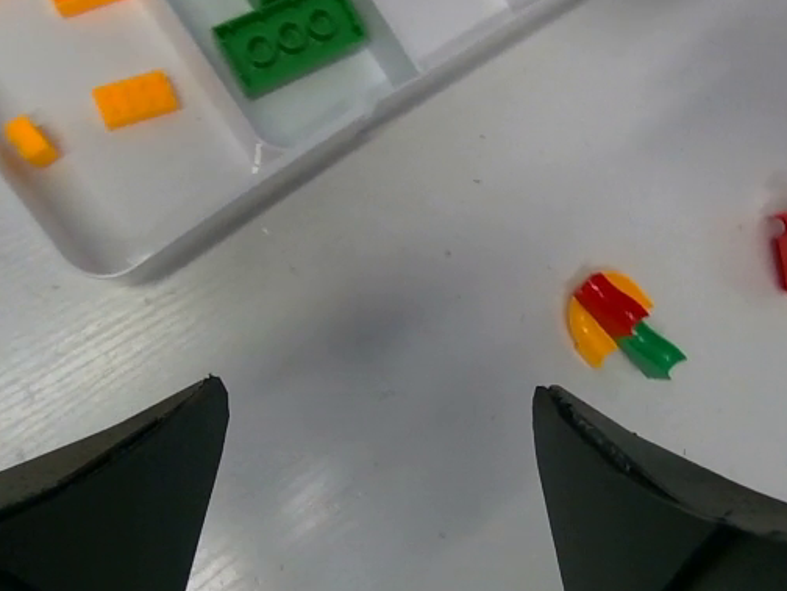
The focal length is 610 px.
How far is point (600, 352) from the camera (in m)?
0.324
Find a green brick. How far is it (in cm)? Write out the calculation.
Pixel: (308, 28)
Endpoints: (230, 64), (353, 8)
Span in the image = sqrt((353 - 230)^2 + (64 - 8)^2) = 135 px
True span ≈ 6.4 cm
Distance = focal length * true span / span in the image = 610 * 6.4 / 135 = 28.9 cm
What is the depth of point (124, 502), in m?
0.095
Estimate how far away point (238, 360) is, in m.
0.285
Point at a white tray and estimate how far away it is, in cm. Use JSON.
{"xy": [135, 193], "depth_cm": 27.3}
